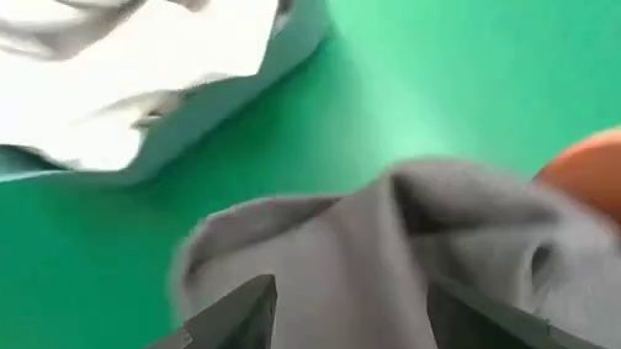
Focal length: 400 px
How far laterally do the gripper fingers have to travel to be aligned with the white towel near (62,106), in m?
left 0.173m
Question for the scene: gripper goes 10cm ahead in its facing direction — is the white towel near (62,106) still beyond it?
yes
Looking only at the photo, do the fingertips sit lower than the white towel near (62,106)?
yes
